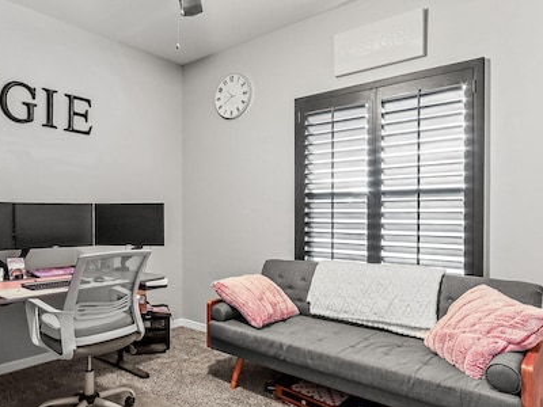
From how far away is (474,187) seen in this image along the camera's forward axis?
9.84ft

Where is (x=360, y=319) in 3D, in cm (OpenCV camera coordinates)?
(60, 82, 310)

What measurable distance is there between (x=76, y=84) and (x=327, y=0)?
2.20 metres

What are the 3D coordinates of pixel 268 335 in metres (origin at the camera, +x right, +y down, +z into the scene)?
(-0.03, 0.87, 2.81)

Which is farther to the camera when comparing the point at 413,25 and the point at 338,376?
the point at 413,25

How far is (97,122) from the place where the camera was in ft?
12.5

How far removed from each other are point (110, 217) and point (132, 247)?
399 millimetres

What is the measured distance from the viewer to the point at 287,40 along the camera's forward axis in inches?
155

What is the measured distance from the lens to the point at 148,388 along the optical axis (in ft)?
9.55

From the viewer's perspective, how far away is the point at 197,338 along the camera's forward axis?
13.6ft

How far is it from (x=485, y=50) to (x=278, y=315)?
221 cm

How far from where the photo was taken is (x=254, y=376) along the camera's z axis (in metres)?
3.25

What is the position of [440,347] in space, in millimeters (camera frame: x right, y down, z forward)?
(917, 806, 2515)

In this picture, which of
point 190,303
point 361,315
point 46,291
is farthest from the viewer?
point 190,303

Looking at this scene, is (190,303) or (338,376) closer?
(338,376)

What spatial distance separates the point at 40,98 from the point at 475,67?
3.22 m

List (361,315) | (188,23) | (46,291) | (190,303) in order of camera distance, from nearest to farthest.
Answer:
1. (46,291)
2. (361,315)
3. (188,23)
4. (190,303)

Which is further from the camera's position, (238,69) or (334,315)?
(238,69)

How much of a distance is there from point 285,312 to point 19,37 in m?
2.99

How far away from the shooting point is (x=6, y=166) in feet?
10.3

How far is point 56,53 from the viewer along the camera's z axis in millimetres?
3496

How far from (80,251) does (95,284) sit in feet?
5.52

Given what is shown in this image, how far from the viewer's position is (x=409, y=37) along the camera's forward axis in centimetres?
331
